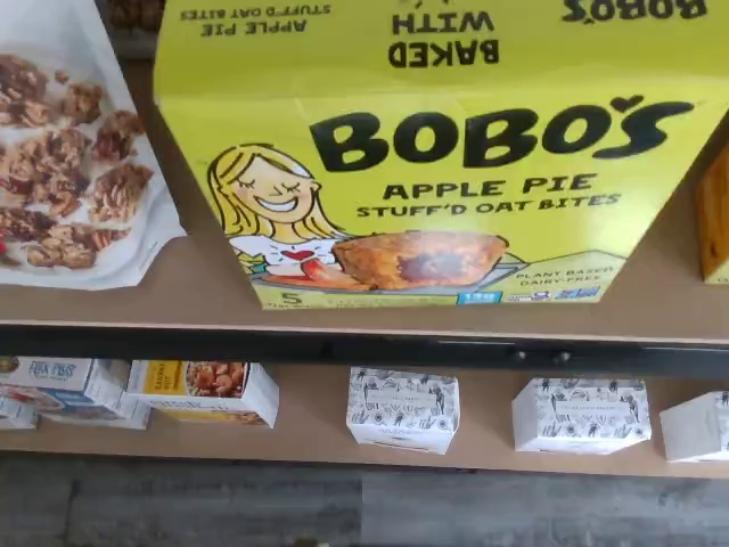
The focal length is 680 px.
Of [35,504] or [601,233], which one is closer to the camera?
[601,233]

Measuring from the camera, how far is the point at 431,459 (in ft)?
3.037

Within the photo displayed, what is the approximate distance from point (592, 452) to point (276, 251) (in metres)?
0.731

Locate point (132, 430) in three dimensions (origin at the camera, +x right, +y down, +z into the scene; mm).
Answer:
(-335, 199, 957)

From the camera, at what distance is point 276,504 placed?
986mm

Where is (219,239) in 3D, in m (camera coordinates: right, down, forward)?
(-0.075, -0.022, 0.334)

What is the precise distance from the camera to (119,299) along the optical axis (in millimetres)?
326

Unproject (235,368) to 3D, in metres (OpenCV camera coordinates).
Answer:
(-0.157, 0.093, 0.773)

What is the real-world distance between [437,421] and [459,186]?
0.575 m

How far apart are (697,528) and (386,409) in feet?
1.638

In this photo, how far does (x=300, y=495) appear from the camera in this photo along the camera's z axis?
98.8 cm

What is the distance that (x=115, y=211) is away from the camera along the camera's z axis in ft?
0.937

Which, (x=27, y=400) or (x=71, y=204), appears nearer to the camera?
(x=71, y=204)

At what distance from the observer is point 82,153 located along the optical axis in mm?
255

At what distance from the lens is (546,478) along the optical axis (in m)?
0.975

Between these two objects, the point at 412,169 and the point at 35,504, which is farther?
the point at 35,504

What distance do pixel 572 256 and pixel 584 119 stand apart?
0.288 ft

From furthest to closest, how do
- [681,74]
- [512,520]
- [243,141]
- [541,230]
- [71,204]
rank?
[512,520], [71,204], [541,230], [243,141], [681,74]

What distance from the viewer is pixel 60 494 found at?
1.009 meters

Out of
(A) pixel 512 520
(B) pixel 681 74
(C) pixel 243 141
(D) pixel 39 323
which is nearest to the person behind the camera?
(B) pixel 681 74

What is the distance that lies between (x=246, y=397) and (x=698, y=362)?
538 mm

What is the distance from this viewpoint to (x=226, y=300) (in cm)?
32.4

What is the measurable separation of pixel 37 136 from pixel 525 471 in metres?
0.867
